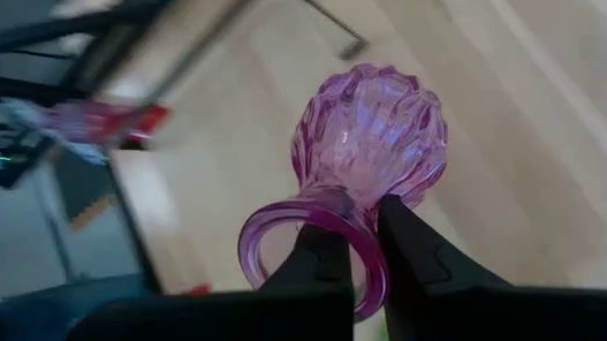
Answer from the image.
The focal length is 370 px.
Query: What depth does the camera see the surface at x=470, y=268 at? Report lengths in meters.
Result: approx. 0.064 meters
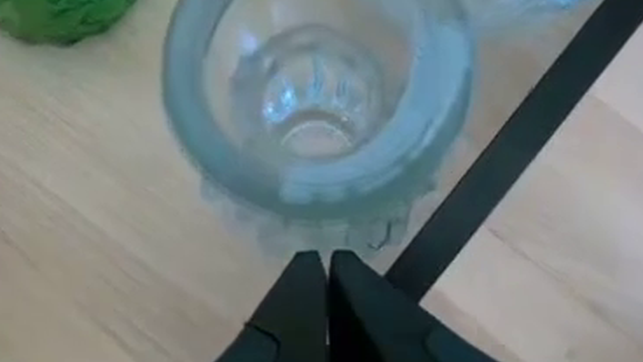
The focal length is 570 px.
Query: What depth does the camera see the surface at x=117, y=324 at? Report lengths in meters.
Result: approx. 0.316 meters
